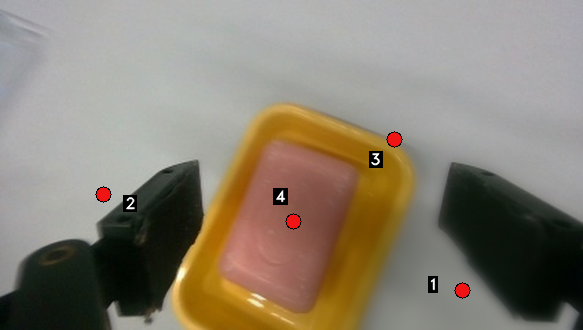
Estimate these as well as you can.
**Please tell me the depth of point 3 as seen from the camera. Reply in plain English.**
From the viewpoint of this photo, point 3 is 192 mm away.

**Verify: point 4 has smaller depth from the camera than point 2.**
Yep

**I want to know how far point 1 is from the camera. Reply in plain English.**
Point 1 appears at a camera distance of 169 mm.

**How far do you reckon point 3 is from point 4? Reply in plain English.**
The distance of point 3 from point 4 is about 90 mm.

